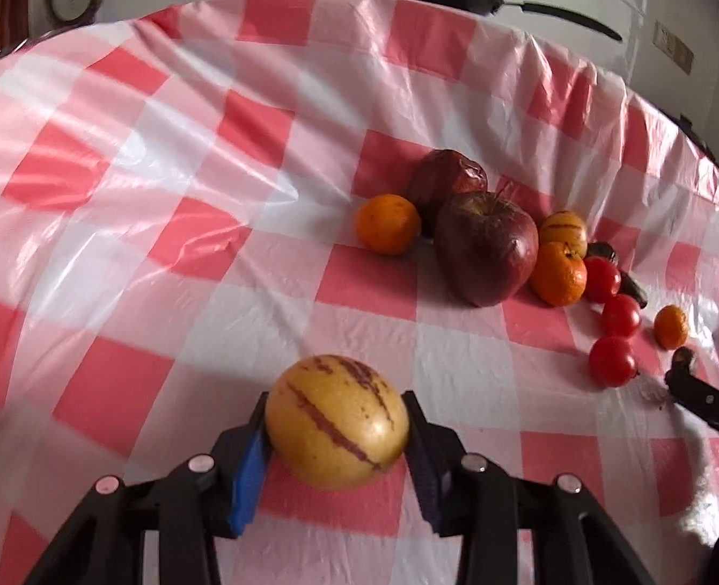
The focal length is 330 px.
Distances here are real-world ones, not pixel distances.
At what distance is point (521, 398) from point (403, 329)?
0.241ft

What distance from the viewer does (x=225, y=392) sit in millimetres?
132

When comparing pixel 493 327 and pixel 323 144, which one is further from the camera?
pixel 323 144

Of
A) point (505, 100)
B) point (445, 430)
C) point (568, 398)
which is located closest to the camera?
point (445, 430)

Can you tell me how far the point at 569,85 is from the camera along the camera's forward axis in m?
0.176

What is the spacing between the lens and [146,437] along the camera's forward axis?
109 mm

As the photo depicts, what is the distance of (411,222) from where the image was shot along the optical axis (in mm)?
200

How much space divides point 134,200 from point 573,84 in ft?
1.032

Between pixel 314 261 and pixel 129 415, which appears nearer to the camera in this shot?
pixel 129 415

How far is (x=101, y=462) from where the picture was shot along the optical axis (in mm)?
94

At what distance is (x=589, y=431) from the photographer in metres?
0.139

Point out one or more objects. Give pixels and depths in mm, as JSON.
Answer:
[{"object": "yellow fruit", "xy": [337, 421], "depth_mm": 83}]

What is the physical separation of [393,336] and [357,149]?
0.149 metres

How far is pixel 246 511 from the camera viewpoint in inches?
2.65

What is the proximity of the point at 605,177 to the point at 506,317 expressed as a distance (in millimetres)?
163

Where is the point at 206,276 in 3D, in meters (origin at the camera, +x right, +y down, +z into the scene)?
(-0.090, -0.011, 0.181)

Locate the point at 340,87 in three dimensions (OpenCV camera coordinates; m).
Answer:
(-0.011, -0.149, 0.207)

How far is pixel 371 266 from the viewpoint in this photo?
8.12 inches
